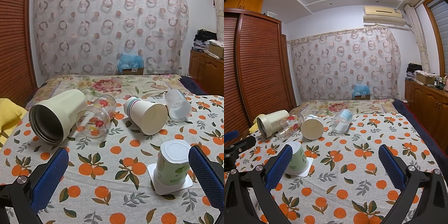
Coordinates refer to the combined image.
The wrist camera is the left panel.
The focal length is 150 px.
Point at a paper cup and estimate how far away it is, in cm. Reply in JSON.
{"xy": [146, 114], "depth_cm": 28.8}
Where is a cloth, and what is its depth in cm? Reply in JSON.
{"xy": [109, 207], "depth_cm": 17.1}
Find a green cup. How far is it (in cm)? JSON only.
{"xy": [174, 163], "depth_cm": 17.3}
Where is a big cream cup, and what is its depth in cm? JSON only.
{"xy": [56, 117], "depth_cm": 24.0}
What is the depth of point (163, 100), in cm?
46.4
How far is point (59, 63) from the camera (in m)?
2.033
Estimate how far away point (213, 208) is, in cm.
15.5
